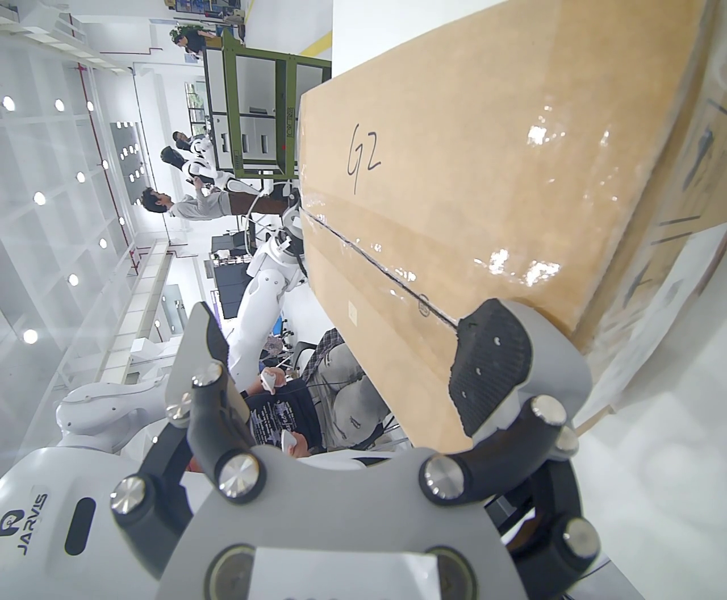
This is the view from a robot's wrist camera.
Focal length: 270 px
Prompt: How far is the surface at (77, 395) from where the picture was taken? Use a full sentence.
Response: The surface at (77, 395) lies at roughly 49.1 cm from the camera.

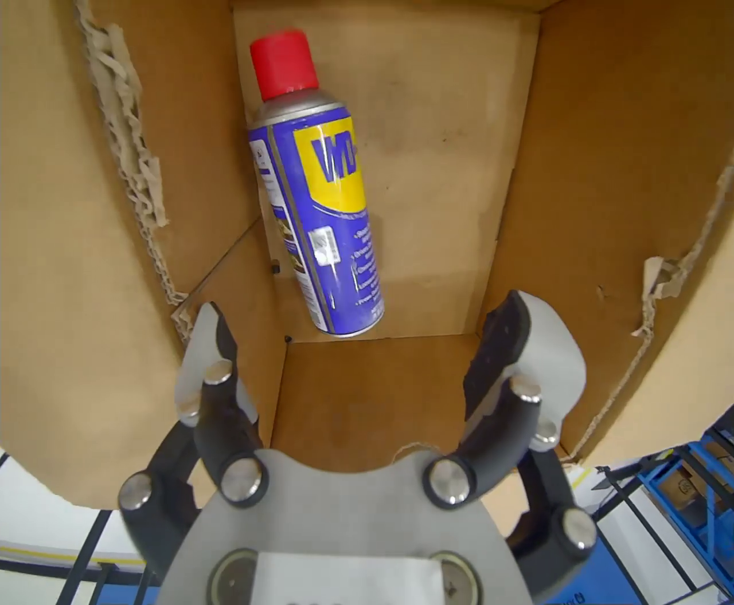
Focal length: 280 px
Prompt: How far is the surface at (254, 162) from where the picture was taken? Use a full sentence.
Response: The surface at (254, 162) lies at roughly 21.3 cm from the camera.

